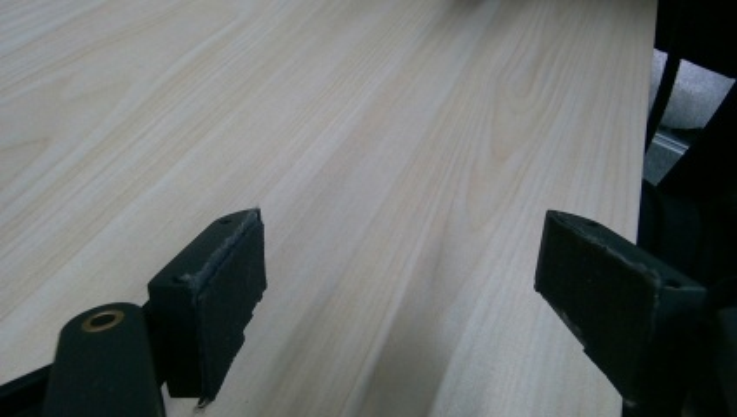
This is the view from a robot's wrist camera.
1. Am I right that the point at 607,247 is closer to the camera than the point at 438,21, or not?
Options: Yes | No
Yes
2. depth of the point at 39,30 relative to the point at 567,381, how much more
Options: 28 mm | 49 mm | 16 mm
49 mm
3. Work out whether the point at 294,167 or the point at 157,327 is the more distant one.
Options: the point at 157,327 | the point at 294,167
the point at 294,167
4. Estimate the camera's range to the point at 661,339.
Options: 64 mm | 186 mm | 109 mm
64 mm
